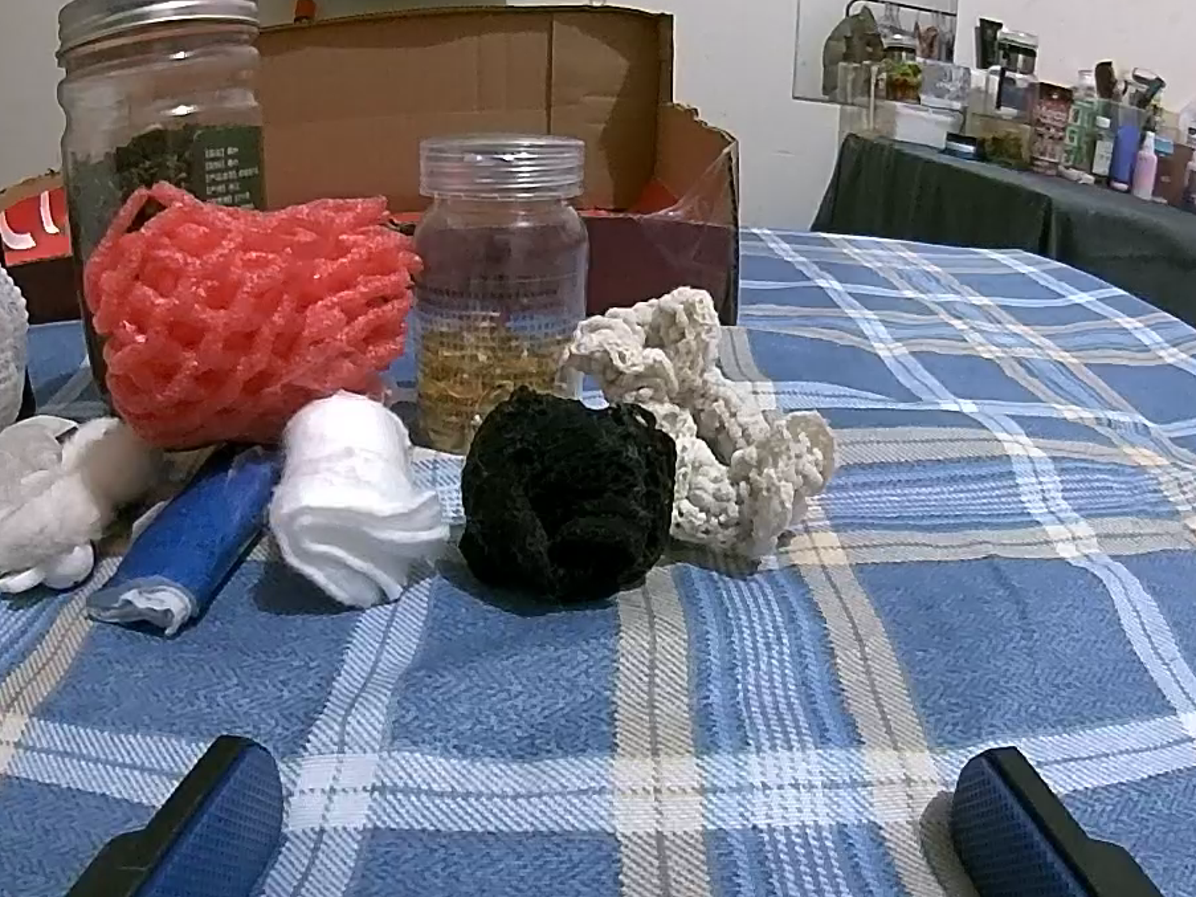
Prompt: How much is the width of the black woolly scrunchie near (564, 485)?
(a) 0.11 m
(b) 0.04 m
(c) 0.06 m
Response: (b)

